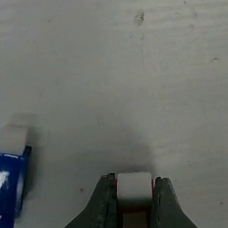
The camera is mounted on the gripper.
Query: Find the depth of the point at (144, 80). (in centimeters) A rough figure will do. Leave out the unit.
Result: 15
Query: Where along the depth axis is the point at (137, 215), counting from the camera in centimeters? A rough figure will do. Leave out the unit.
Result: 13
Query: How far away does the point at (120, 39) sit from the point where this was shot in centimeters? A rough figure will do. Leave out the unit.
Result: 15
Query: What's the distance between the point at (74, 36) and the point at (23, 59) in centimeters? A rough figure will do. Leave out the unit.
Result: 2
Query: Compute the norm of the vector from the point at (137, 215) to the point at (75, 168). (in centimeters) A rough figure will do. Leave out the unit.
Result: 4
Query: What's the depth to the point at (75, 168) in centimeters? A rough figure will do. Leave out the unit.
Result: 16
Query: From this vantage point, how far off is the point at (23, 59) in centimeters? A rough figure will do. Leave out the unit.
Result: 14
